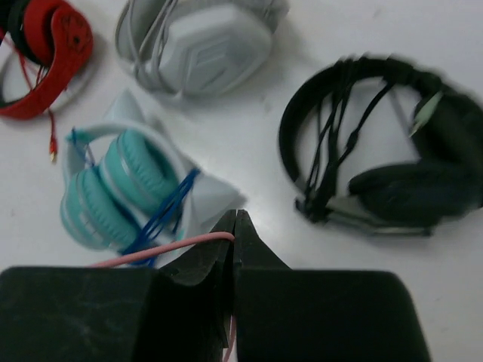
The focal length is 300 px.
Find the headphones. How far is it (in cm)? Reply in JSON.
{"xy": [404, 199], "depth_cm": 21.5}
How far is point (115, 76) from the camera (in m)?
0.392
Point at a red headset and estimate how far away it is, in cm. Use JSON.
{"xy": [49, 32], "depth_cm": 34.4}
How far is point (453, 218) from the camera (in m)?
0.218
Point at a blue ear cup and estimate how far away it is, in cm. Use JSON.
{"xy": [136, 167], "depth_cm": 26.0}
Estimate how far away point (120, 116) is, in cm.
29.9
